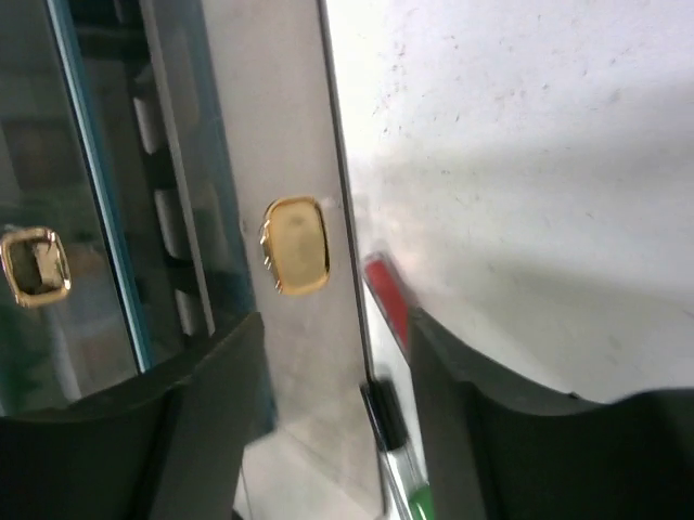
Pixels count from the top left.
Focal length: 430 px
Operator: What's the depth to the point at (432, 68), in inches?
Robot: 5.8 inches.
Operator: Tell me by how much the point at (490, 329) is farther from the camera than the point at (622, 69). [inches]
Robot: 2.0 inches.
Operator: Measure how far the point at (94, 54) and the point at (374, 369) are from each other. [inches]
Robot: 9.5 inches.
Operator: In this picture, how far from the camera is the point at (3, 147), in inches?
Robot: 9.1 inches.
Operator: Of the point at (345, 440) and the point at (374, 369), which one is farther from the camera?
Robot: The point at (345, 440).
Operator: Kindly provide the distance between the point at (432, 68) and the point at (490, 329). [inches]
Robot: 3.7 inches.
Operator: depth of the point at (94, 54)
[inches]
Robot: 9.8 inches.
